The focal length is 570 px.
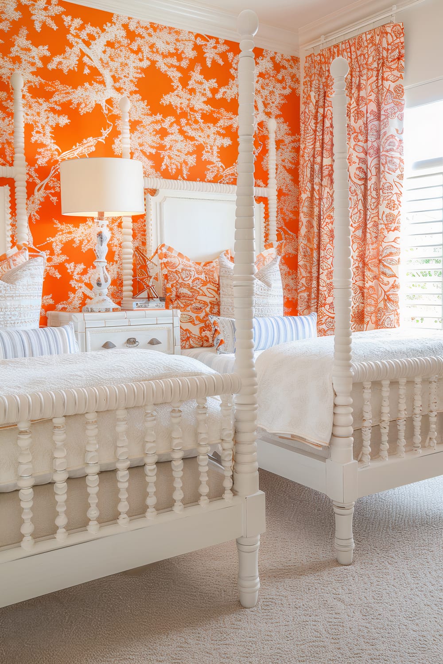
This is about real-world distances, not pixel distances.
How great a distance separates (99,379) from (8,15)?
274 centimetres

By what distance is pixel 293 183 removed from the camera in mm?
4441

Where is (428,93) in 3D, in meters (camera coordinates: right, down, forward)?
(1.28, -1.48, 3.53)

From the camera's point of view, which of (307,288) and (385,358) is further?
(307,288)

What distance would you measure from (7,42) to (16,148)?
0.62 m

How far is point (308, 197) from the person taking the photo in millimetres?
4246

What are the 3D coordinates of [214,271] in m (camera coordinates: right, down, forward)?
(-0.04, -0.40, 3.73)

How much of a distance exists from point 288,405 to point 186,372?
623 millimetres

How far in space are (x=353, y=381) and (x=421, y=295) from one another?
203 centimetres

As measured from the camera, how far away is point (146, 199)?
373cm

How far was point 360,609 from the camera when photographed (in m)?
1.69

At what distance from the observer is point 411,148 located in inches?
149

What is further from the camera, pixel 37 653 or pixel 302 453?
pixel 302 453

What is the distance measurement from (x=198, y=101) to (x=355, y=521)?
2973 millimetres

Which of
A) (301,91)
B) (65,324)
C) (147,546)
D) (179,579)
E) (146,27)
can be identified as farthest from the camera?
(301,91)

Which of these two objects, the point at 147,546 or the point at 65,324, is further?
the point at 65,324

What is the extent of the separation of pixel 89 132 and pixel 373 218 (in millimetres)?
1886

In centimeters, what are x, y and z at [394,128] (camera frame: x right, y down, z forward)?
(110, -129, 362)

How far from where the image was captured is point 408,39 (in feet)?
11.8

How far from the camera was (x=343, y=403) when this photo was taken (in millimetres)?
1909

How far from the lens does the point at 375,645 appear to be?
5.02ft

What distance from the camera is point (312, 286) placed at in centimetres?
424

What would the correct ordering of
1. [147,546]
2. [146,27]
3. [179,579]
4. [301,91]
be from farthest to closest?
[301,91] → [146,27] → [179,579] → [147,546]
